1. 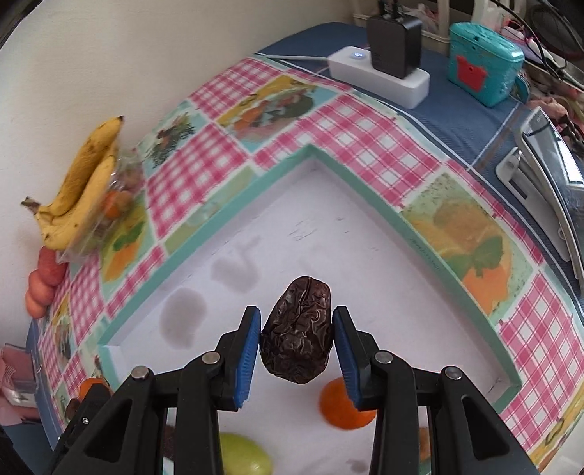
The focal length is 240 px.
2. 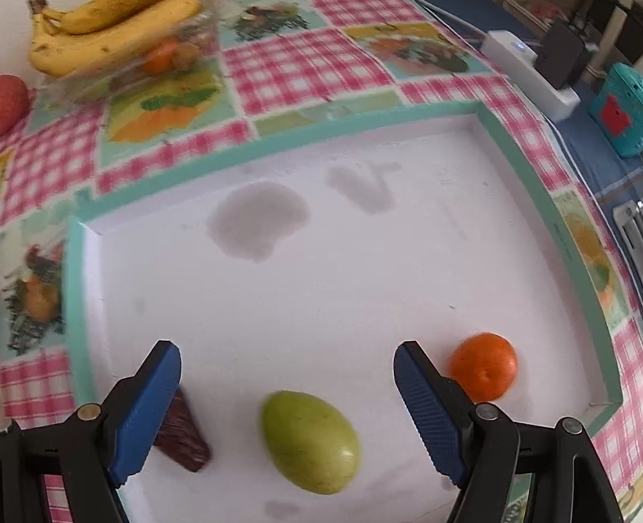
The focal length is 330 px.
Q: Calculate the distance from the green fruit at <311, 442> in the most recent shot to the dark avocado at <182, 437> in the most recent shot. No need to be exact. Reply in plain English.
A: Measured in 3D, the distance from the green fruit at <311, 442> in the most recent shot to the dark avocado at <182, 437> in the most recent shot is 6 cm.
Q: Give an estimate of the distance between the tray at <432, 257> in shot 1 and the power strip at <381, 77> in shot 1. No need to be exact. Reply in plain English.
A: In the real scene, the tray at <432, 257> in shot 1 and the power strip at <381, 77> in shot 1 are separated by 19 cm, point to point.
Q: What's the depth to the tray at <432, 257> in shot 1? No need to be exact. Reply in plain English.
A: The estimated depth of the tray at <432, 257> in shot 1 from the camera is 12 cm.
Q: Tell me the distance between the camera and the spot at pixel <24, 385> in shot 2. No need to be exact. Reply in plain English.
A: Along the camera's viewing axis, the spot at pixel <24, 385> in shot 2 is 15 cm out.
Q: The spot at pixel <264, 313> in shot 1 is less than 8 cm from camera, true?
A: no
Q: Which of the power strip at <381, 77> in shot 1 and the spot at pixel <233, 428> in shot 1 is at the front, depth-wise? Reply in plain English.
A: Weighing the power strip at <381, 77> in shot 1 against the spot at pixel <233, 428> in shot 1 for camera distance, the nearer is the spot at pixel <233, 428> in shot 1.
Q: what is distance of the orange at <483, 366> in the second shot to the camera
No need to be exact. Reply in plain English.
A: The estimated depth of the orange at <483, 366> in the second shot from the camera is 14 cm.
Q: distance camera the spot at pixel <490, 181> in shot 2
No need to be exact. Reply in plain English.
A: The range from the camera to the spot at pixel <490, 181> in shot 2 is 21 cm.
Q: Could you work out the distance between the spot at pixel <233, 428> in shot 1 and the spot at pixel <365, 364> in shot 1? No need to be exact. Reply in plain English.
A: Measured point to point, the spot at pixel <233, 428> in shot 1 and the spot at pixel <365, 364> in shot 1 are 15 cm apart.
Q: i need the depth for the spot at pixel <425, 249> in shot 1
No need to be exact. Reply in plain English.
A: The distance between the lens and the spot at pixel <425, 249> in shot 1 is 13 cm.
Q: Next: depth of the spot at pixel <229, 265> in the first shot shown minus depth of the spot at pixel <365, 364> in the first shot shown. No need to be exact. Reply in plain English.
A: From the camera, the spot at pixel <229, 265> in the first shot shown is more distant than the spot at pixel <365, 364> in the first shot shown by 12 cm.
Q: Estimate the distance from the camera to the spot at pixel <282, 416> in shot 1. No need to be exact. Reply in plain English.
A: The distance between the lens and the spot at pixel <282, 416> in shot 1 is 13 cm.
